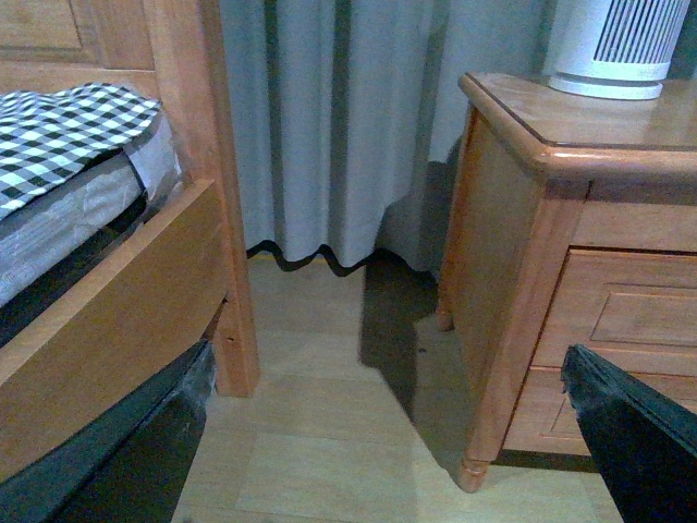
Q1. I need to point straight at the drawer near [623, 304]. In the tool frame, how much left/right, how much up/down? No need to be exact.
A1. right: 0.26 m / down: 0.17 m

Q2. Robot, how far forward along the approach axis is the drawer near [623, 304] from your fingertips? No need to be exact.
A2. about 0.26 m

